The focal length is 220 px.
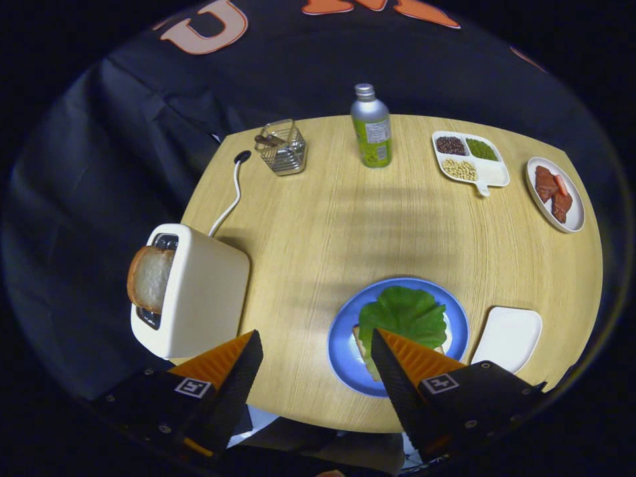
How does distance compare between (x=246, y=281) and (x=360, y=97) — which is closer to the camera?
(x=360, y=97)

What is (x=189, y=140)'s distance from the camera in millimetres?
740

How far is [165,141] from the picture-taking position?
0.649 m

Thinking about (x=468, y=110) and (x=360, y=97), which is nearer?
(x=360, y=97)

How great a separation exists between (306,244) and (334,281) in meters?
0.093

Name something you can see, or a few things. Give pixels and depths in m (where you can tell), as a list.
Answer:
- green bottle [371, 129]: 0.298 m
- blue plate [343, 338]: 0.286 m
- round wooden table [310, 219]: 0.406 m
- wire basket [283, 146]
- cream toaster [197, 291]: 0.264 m
- white cord [238, 196]

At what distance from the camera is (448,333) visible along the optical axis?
24.5 centimetres

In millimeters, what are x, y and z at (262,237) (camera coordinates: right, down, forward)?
(-111, -3, 423)

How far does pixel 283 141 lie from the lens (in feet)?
1.166

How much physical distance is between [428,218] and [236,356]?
352mm

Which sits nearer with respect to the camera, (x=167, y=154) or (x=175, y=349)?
(x=175, y=349)

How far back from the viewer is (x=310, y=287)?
13.86 inches

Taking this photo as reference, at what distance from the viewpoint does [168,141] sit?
2.173 ft

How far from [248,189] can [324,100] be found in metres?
0.413

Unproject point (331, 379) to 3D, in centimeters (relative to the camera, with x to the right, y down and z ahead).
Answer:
(2.2, 25.7, 27.5)

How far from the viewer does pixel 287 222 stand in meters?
0.419

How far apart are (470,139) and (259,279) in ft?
1.891

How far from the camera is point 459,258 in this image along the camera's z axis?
295 millimetres
